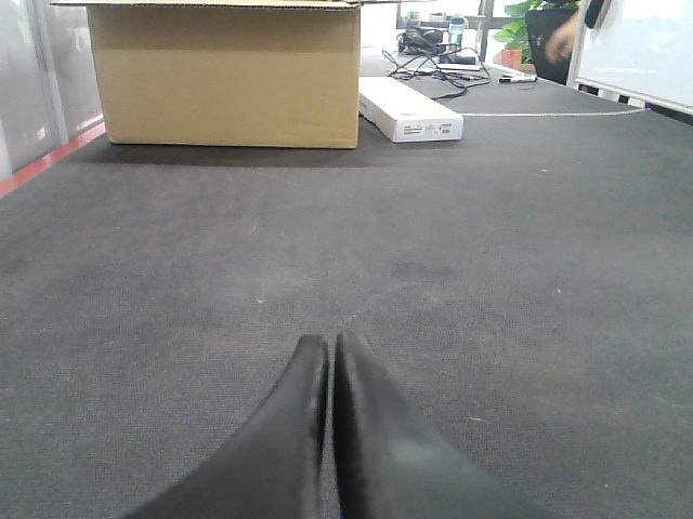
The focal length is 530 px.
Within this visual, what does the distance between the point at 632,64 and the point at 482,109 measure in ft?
1.527

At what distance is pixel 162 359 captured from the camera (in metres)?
0.401

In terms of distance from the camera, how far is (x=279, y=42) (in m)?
0.896

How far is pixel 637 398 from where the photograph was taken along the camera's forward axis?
368 millimetres

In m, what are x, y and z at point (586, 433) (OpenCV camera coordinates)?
(0.159, 0.124, 0.338)

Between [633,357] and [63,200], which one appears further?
[63,200]

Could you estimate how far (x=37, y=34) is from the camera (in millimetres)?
981

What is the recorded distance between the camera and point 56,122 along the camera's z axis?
3.426ft

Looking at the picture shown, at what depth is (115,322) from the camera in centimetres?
44.7

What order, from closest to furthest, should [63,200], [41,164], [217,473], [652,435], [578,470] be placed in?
[217,473], [578,470], [652,435], [63,200], [41,164]

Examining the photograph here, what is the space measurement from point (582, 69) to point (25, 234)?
1664 millimetres

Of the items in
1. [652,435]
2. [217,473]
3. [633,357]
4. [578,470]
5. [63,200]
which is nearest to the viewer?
[217,473]

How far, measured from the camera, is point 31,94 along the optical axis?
96.1 centimetres

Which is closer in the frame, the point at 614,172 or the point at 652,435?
the point at 652,435

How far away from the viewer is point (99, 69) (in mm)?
919

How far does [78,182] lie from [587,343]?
0.692 m

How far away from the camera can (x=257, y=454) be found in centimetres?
7.2

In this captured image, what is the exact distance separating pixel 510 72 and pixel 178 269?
183.4 centimetres

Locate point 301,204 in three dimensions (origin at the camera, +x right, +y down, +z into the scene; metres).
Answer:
(-0.041, -0.041, 0.711)

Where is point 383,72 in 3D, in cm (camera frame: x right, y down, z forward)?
(19.1, -60.7, 199.5)

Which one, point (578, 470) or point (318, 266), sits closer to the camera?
point (578, 470)

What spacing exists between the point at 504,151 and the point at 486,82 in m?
0.926

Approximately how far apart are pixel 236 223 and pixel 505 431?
1.336 ft
